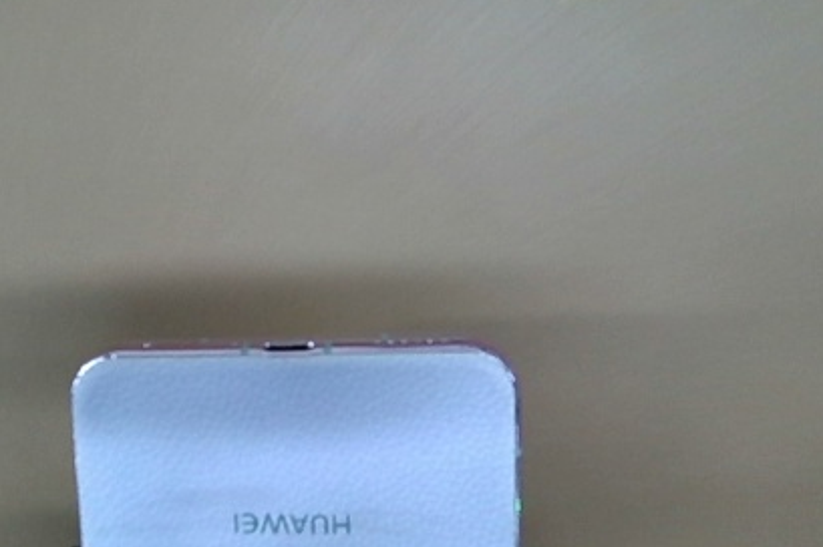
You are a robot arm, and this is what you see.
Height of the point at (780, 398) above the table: 0.0 inches
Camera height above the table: 7.7 inches
